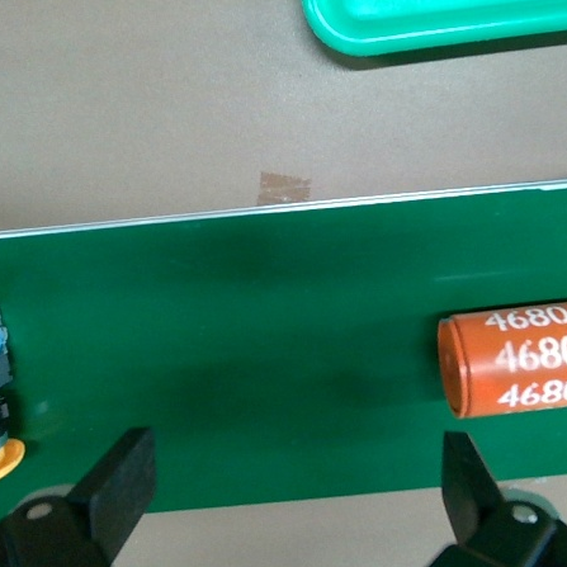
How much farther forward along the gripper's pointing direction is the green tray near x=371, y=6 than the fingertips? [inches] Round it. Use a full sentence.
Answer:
The forward offset of the green tray near x=371, y=6 from the gripper's fingertips along the gripper's axis is 5 in.
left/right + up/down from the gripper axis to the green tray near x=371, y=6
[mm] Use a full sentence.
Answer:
To center the green tray near x=371, y=6 on the tool axis, the gripper moves 31 mm right and 187 mm up.
